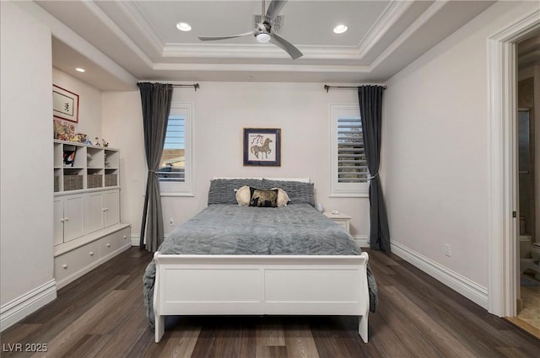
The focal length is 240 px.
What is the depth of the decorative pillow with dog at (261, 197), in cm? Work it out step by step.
Edge pixels: (250, 197), (277, 197)
Real size ≈ 37.7 cm
Size in the image = 277 − 250 = 27 px
Depth = focal length × real size ÷ size in the image = 240 × 37.7 ÷ 27 = 335.1 cm
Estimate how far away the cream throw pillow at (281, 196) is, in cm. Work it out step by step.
Edge pixels: (278, 187), (284, 206)
Real size ≈ 28.5 cm
Size in the image = √((284 − 278)² + (206 − 187)²) = 20 px
Depth = focal length × real size ÷ size in the image = 240 × 28.5 ÷ 20 = 342.0 cm
